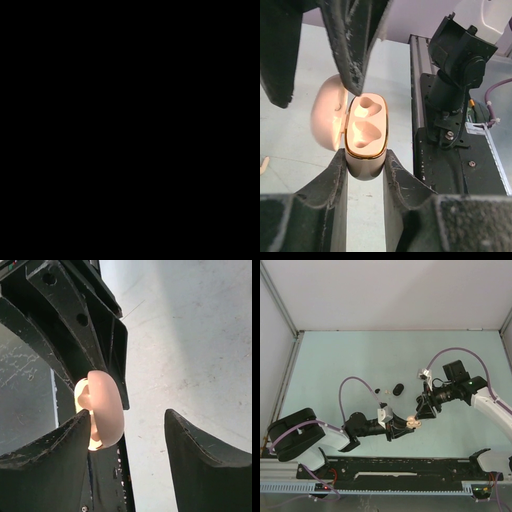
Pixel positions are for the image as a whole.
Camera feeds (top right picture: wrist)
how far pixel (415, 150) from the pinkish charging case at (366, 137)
about 9.7 inches
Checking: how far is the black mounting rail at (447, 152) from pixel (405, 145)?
about 2.6 inches
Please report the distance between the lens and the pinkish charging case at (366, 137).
about 4.5 inches
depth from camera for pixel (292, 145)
about 12.1 inches
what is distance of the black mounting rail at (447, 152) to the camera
about 13.9 inches
